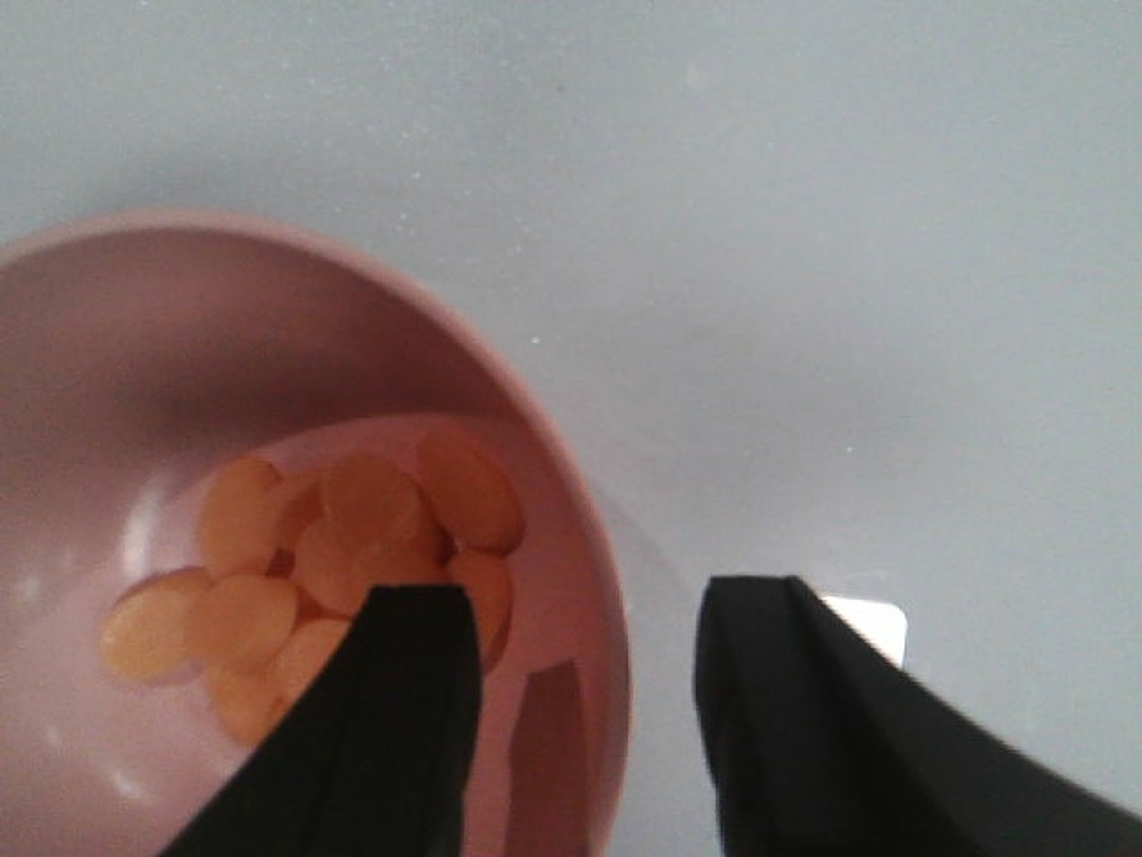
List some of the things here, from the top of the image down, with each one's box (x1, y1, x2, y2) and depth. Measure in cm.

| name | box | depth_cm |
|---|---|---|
| pink bowl | [0, 211, 630, 857] | 16.8 |
| orange carrot slice | [416, 430, 525, 553] | 17.7 |
| orange carrot slice | [321, 453, 441, 557] | 17.6 |
| orange carrot slice | [196, 457, 280, 577] | 18.2 |
| orange carrot slice | [293, 518, 353, 616] | 17.6 |
| orange carrot slice | [348, 541, 450, 614] | 17.5 |
| orange carrot slice | [448, 550, 514, 673] | 17.7 |
| orange carrot slice | [100, 568, 211, 680] | 18.6 |
| orange carrot slice | [186, 575, 298, 671] | 17.9 |
| orange carrot slice | [273, 618, 350, 705] | 17.4 |
| orange carrot slice | [203, 668, 286, 746] | 18.2 |

